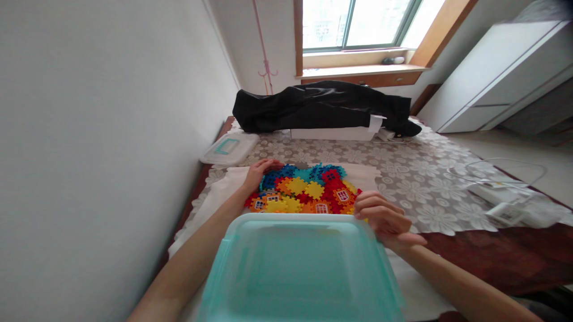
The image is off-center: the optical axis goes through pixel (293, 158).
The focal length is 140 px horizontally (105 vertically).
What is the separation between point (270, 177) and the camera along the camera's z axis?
426mm

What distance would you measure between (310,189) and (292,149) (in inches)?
10.64

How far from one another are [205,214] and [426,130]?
1.002m

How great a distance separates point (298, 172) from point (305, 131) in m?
0.326

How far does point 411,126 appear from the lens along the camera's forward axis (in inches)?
22.26

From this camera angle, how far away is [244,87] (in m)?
1.406

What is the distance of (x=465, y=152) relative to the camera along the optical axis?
0.555 metres

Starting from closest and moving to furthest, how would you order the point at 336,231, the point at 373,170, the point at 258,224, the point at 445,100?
1. the point at 258,224
2. the point at 336,231
3. the point at 373,170
4. the point at 445,100

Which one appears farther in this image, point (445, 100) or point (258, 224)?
point (445, 100)

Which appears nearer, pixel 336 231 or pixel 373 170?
pixel 336 231

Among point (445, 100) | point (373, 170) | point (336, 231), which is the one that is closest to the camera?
point (336, 231)

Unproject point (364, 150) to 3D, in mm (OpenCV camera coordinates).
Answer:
(282, -42, 566)

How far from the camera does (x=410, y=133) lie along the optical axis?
22.80 inches

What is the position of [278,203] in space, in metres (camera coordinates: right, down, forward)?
(-0.039, 0.148, 0.353)

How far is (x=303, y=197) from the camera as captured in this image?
1.214ft

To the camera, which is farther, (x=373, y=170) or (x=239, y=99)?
(x=239, y=99)

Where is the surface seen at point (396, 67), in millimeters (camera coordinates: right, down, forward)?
(1230, -1454, 1697)

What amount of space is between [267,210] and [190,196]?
28.0 cm

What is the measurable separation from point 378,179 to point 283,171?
0.304 m

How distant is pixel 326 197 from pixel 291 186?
0.102 metres

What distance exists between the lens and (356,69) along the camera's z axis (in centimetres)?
176.0

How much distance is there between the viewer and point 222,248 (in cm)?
22.3

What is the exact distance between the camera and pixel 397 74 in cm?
167.3
